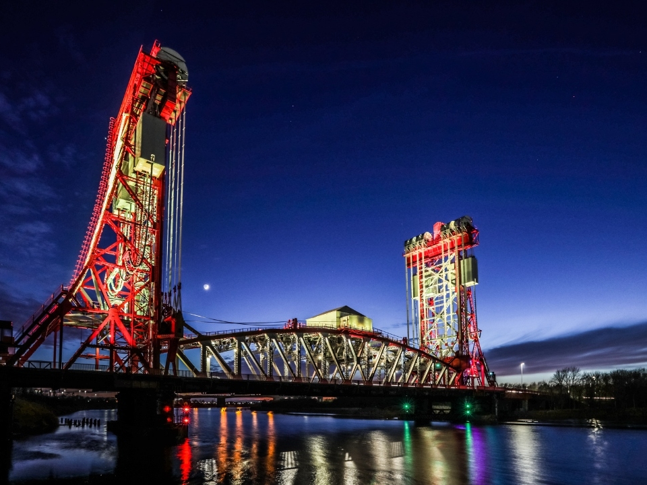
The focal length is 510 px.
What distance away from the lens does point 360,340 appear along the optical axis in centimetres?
7543

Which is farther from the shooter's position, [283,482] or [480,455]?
[480,455]

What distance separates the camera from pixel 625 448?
163ft

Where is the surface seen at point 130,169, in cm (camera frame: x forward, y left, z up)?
(5676, 2169, 820)

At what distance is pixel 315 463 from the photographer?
3925cm

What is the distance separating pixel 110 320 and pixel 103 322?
69 centimetres

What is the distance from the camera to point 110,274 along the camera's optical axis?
5766 centimetres

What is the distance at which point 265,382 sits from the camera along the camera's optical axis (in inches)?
2304

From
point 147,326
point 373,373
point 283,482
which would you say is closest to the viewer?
point 283,482

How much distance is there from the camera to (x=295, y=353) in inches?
2607

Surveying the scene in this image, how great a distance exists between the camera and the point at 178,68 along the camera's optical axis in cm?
5770

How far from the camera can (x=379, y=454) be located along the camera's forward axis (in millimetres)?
45860

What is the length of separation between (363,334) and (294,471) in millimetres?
37140

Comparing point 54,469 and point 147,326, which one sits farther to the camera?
point 147,326

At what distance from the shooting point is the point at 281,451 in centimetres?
4745

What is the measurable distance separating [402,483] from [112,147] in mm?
53484

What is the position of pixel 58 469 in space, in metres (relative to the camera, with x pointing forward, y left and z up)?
(35.20, 18.56, -15.92)

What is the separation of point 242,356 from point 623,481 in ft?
129

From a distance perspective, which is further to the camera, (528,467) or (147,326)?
(147,326)

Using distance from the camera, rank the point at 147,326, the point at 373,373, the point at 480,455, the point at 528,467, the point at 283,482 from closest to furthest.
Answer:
the point at 283,482, the point at 528,467, the point at 480,455, the point at 147,326, the point at 373,373

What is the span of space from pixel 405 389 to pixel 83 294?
47486 mm

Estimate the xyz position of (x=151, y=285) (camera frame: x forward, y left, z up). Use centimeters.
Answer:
(5351, 1814, -453)

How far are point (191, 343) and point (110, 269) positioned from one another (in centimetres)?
1228
